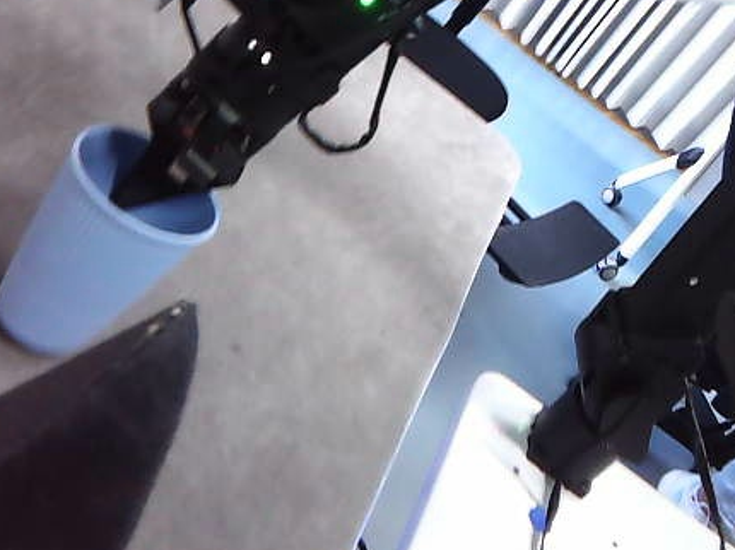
Which way must you shift to be aligned with the light blue ribbed cup: left or right? Left.
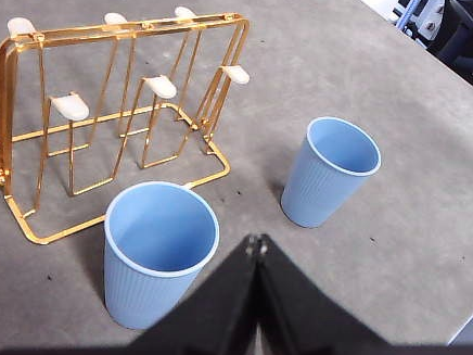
Which way must you shift to be aligned with the light blue ribbed cup at pixel (324, 180): left or right? Right.
